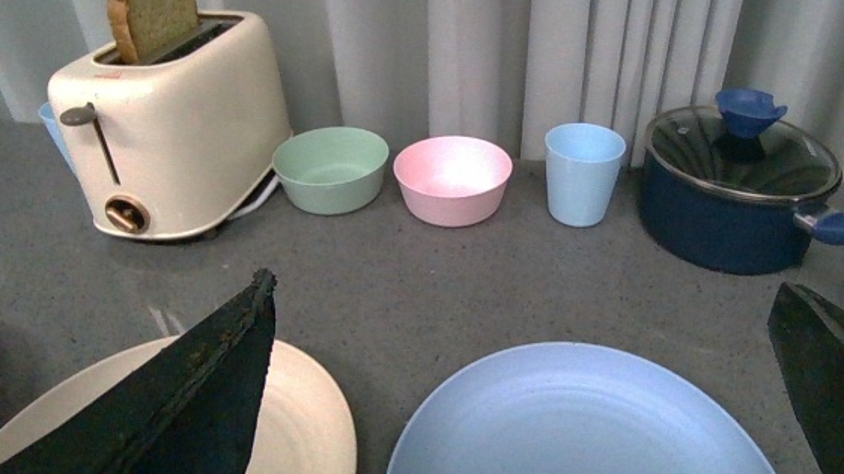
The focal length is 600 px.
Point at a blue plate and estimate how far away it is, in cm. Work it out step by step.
Position in the image: (587, 444)
Opposite edges: (403, 430), (743, 430)
Span in the image = 743 - 403 = 340 px
Real span ≈ 20.7 cm
Depth = focal length * real span / span in the image = 600 * 20.7 / 340 = 36.5 cm
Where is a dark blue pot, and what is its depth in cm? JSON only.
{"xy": [737, 190], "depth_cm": 48.7}
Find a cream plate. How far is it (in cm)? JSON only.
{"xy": [312, 423], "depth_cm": 37.2}
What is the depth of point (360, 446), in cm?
38.3
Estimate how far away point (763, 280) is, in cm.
51.8
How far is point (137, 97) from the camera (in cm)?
47.1
